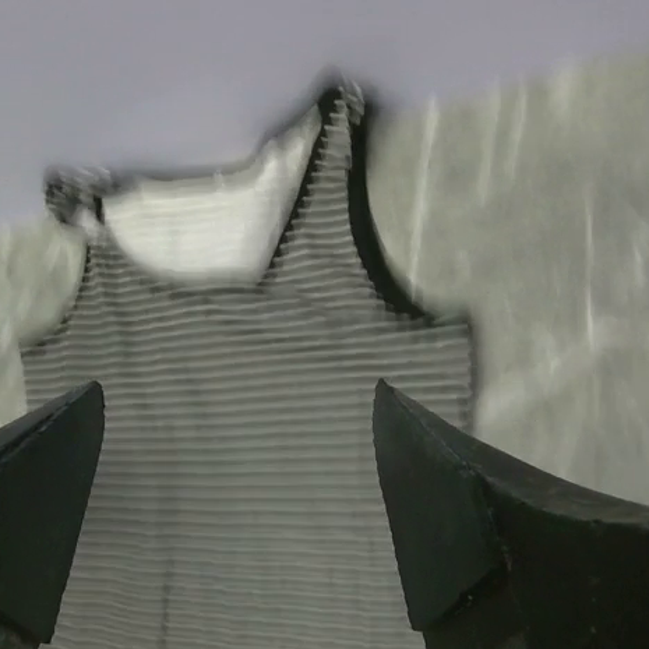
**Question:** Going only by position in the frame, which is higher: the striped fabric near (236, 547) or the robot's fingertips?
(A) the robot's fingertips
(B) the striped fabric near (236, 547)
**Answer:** (A)

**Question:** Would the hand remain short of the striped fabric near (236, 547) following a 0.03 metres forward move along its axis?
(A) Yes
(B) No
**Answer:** (A)

